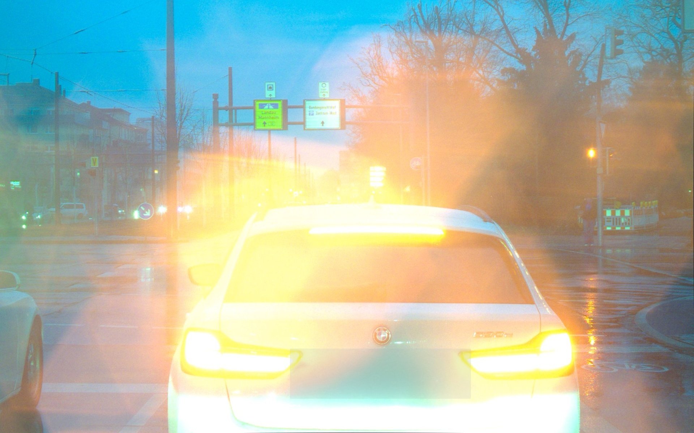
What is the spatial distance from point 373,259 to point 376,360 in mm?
397

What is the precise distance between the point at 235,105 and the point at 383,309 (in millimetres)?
64796

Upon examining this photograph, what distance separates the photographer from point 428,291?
4894 millimetres

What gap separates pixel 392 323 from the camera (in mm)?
4875

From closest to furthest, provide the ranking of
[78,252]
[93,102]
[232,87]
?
[78,252] → [93,102] → [232,87]

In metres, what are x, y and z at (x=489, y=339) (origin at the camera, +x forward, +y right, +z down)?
(4.88, 0.57, 0.50)

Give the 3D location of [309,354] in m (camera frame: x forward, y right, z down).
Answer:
(4.86, -0.14, 0.56)

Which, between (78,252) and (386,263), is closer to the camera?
(386,263)

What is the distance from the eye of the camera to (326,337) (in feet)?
15.9

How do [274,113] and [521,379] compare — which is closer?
[521,379]

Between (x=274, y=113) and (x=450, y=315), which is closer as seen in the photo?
(x=450, y=315)

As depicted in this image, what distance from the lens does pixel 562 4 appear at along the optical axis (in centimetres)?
1673

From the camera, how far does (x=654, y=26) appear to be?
16484mm

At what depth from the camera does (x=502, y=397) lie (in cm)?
487

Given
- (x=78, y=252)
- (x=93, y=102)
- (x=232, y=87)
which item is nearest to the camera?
(x=78, y=252)

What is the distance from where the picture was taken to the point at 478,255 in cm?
487

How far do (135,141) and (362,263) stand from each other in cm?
4046

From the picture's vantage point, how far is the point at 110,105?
146 feet

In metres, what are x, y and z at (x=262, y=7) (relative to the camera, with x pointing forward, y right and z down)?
(68.59, -4.53, -11.31)

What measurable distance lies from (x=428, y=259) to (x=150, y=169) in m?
40.5

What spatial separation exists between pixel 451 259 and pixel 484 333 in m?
0.32

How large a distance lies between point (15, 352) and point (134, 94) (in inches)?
1473

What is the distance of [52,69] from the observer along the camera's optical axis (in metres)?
48.2
